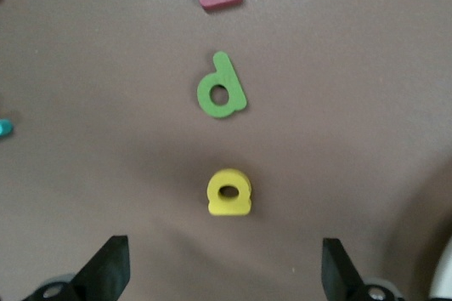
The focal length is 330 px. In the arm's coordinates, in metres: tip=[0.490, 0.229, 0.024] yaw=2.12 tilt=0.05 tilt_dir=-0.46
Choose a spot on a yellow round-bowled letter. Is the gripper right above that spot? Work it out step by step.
Yellow round-bowled letter: pixel (228, 193)
Where the gripper would land: (233, 219)
Error right in the image ≈ -0.003 m
Error up in the image ≈ 0.017 m
Image right, in the arm's axes = (cos(yaw), sin(yaw)) = (cos(2.12), sin(2.12)) = (-0.522, 0.853)
Image up, in the arm's axes = (-sin(yaw), cos(yaw)) = (-0.853, -0.522)
Move = error right × image right + error up × image up = -0.003 × (-0.522, 0.853) + 0.017 × (-0.853, -0.522) = (-0.013, -0.011) m
Target = tip + move = (0.490, 0.229) + (-0.013, -0.011) = (0.477, 0.218) m
Length of the move = √((-0.013)² + (-0.011)²) = 0.017 m
Lined up (within 0.02 m)? 0.017 < 0.02, so yes
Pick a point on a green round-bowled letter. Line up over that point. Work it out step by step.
Green round-bowled letter: pixel (222, 88)
Where the gripper would land: (233, 219)
Error right in the image ≈ -0.004 m
Error up in the image ≈ 0.078 m
Image right, in the arm's axes = (cos(yaw), sin(yaw)) = (cos(2.12), sin(2.12)) = (-0.522, 0.853)
Image up, in the arm's axes = (-sin(yaw), cos(yaw)) = (-0.853, -0.522)
Move = error right × image right + error up × image up = -0.004 × (-0.522, 0.853) + 0.078 × (-0.853, -0.522) = (-0.064, -0.044) m
Target = tip + move = (0.490, 0.229) + (-0.064, -0.044) = (0.426, 0.185) m
Length of the move = √((-0.064)² + (-0.044)²) = 0.078 m
Lined up to begin with (within 0.02 m)? 0.078 ≥ 0.02, so no
